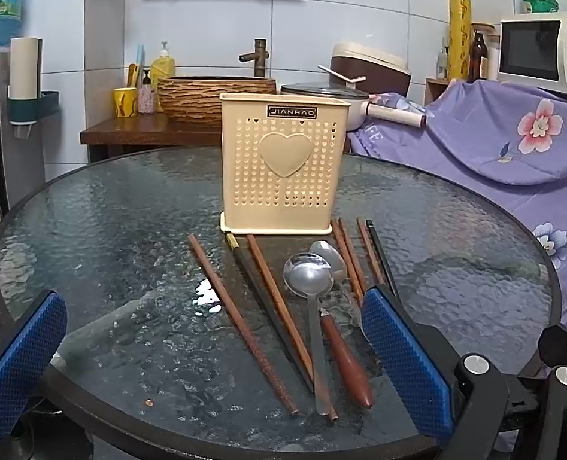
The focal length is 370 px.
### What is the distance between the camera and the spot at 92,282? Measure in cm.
30.6 cm

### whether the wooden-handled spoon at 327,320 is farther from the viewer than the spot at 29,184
no

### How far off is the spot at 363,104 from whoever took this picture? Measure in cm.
102.4 cm

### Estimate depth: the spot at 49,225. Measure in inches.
15.4 in

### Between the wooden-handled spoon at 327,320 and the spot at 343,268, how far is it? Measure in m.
0.081 m

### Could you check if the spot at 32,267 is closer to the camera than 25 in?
yes

